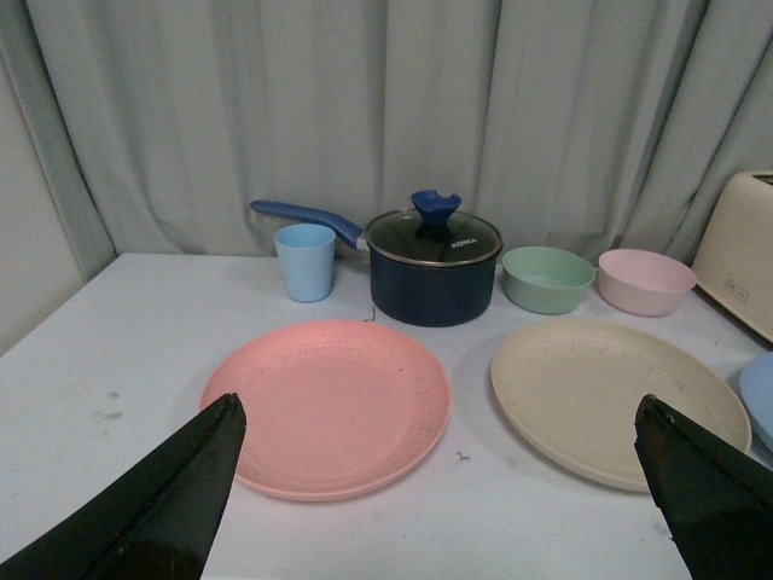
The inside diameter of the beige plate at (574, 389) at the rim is 21.9 centimetres.
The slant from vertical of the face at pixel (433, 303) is 6°.
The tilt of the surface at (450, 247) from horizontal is 9°.
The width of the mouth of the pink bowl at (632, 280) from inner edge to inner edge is 11.3 centimetres.
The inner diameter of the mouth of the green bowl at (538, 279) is 10.7 centimetres.
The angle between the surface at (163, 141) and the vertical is 5°.
